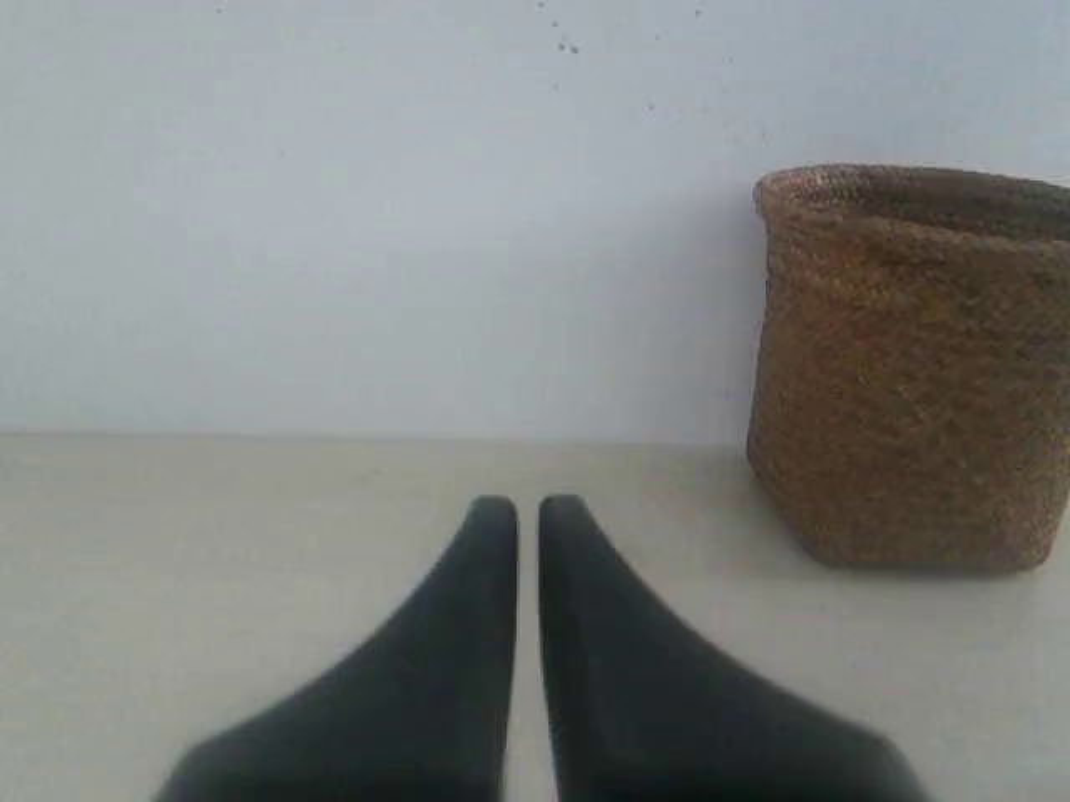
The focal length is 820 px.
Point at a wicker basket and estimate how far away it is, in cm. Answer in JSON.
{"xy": [913, 366], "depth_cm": 47.6}
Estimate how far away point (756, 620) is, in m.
0.491
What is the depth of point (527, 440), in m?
0.712
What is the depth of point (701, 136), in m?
0.620
